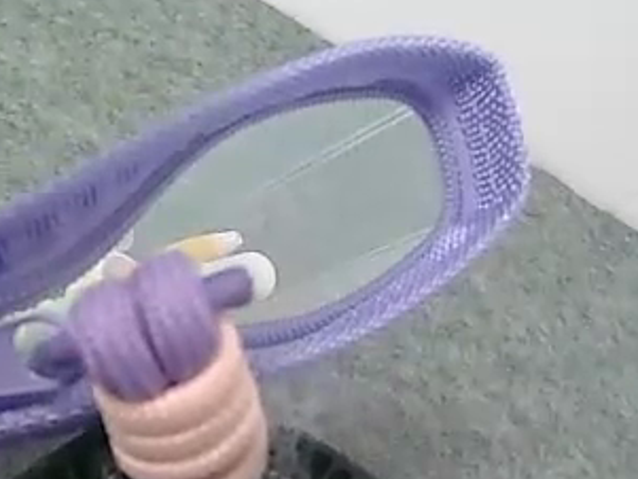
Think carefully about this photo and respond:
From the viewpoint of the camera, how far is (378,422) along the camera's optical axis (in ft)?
1.236

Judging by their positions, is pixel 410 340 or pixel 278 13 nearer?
pixel 410 340

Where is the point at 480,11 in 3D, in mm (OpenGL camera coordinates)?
(82, 117, -499)

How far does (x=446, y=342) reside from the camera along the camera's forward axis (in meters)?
0.422

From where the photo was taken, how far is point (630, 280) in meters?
0.511

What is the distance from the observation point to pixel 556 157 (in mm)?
537

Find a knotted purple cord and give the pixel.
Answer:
[147, 327]

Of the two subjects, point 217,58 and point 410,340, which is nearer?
point 410,340

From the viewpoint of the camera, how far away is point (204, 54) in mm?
472

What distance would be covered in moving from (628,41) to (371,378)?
227 mm

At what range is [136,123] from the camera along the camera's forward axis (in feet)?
1.378

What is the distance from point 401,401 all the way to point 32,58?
0.218 m

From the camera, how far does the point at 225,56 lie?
477mm

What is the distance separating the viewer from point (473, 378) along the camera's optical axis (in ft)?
1.363

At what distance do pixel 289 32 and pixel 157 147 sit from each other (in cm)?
40.0

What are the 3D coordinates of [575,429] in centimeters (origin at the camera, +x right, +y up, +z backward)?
(11.2, -8.3, -42.4)

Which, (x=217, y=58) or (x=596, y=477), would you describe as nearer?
(x=596, y=477)

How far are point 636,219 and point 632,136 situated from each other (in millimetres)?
52
